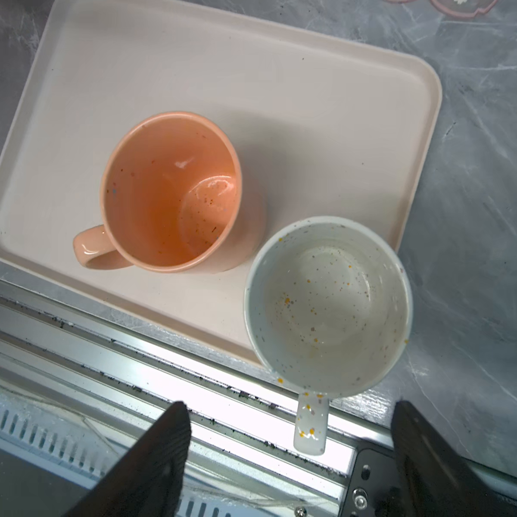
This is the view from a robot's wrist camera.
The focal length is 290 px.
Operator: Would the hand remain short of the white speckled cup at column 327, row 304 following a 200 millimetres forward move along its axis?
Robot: no
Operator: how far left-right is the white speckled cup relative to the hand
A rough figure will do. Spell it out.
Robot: right thirty-three millimetres
